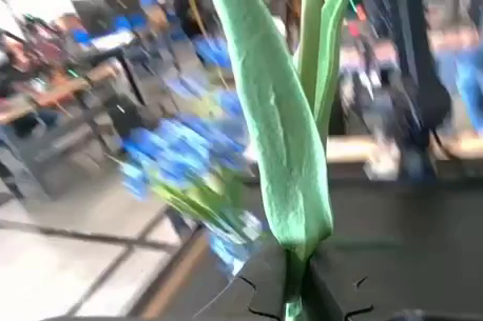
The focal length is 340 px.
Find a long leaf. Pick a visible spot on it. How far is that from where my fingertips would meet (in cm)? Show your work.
Where the fingertips would meet: at (293, 252), depth ≈ 11.0 cm
Long leaf: at (282, 124), depth ≈ 8.7 cm
Forward = object depth − fingertip depth = 8.7 − 11.0 = -2.3 cm
Right of the fingertips ≈ -0.5 cm
Down from the fingertips ≈ -3.6 cm
Straight-line distance = √(forward² + right² + down²) = √((-2.3)² + (-0.5)² + (-3.6)²) = 4.3 cm
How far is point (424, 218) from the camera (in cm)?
53.4
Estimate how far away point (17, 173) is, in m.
3.56
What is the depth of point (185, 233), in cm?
65.8
